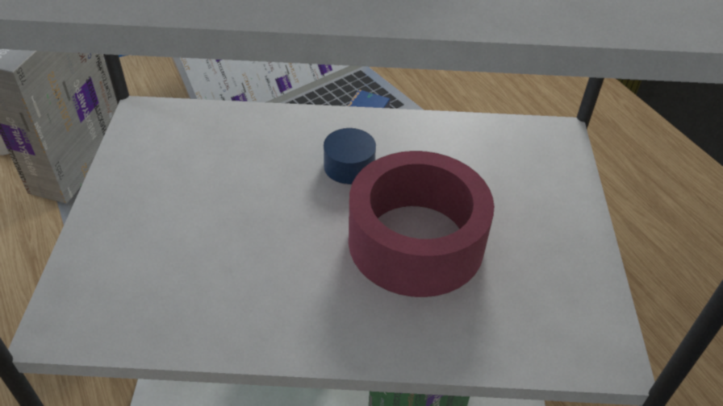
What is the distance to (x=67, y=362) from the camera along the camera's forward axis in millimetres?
467

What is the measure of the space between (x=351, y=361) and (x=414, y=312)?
0.197 feet

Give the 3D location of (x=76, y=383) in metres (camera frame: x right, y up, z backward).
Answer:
(-0.310, -0.196, -0.763)

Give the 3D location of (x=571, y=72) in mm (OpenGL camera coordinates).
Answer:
(84, 52, -280)

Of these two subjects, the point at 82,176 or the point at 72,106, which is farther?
the point at 82,176

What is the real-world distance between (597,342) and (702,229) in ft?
1.779

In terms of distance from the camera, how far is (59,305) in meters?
0.498

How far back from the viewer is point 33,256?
88.1 cm

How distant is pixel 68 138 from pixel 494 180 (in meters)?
0.590

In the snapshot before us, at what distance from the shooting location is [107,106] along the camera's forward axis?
0.983m

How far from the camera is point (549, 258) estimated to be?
54.0cm

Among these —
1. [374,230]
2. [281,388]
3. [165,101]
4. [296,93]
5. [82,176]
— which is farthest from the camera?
[296,93]

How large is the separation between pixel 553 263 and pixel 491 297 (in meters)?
0.061

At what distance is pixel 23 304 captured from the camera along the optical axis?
0.831 m

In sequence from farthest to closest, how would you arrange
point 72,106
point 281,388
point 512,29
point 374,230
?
point 72,106 > point 281,388 > point 374,230 > point 512,29

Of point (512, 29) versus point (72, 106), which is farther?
point (72, 106)

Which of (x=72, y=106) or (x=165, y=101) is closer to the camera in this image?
(x=165, y=101)

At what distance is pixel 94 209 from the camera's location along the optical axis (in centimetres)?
56.2

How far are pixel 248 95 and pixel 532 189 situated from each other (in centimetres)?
58.1

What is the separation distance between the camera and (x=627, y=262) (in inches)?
35.40

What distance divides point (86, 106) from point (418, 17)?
762mm

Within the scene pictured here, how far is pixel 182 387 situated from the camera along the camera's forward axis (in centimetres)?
74.7

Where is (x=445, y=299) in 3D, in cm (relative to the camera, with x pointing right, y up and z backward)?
(6.1, -7.0, -51.1)
